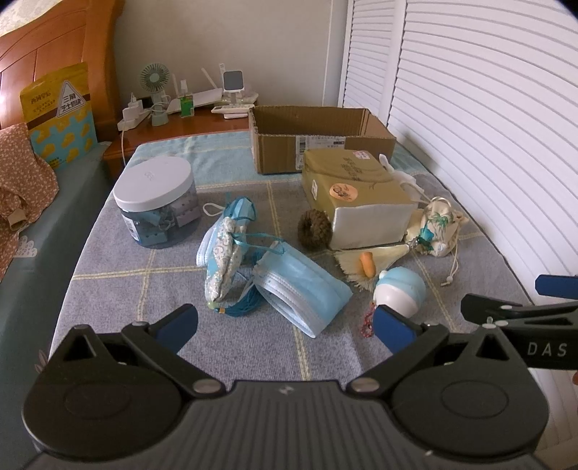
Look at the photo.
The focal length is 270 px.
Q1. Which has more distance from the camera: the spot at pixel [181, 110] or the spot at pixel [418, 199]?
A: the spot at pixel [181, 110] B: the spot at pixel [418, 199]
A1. A

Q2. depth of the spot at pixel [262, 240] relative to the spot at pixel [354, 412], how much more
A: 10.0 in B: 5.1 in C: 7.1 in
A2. A

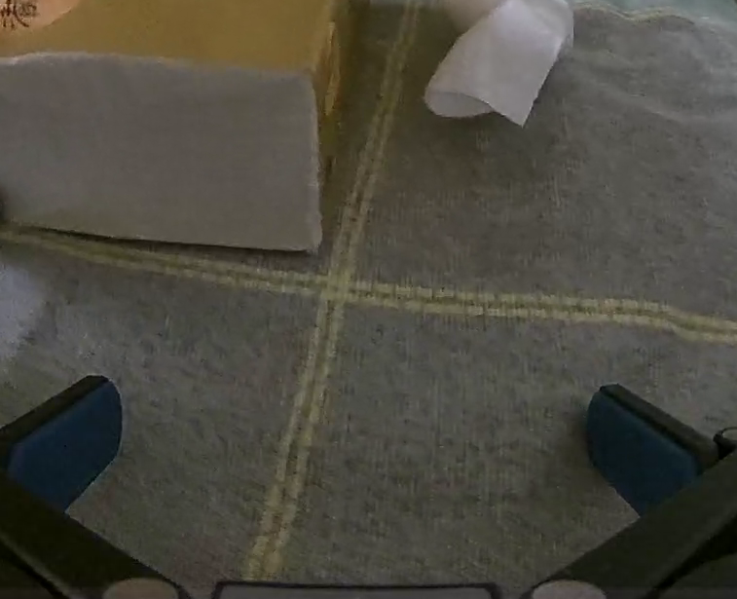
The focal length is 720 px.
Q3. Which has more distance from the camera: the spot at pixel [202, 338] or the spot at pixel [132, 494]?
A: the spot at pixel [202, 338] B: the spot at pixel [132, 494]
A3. A

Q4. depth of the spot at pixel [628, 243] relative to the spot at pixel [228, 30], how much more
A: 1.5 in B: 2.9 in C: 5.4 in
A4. A

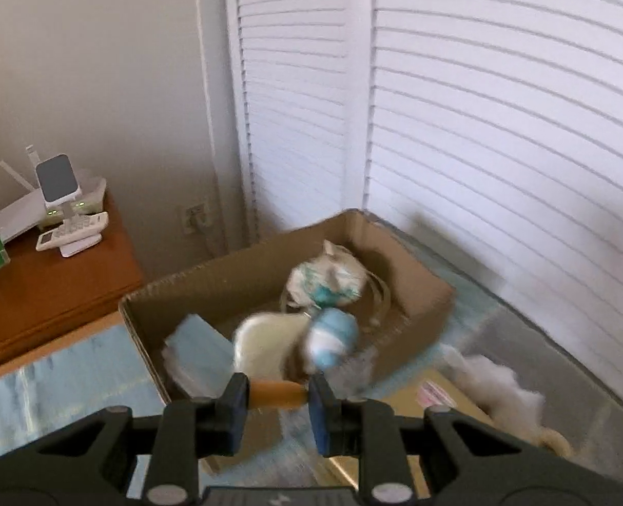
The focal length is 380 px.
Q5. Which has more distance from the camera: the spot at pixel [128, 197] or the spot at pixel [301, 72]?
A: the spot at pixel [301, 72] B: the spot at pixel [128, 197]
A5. B

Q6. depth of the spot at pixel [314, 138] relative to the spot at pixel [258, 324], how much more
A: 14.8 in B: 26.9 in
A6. A

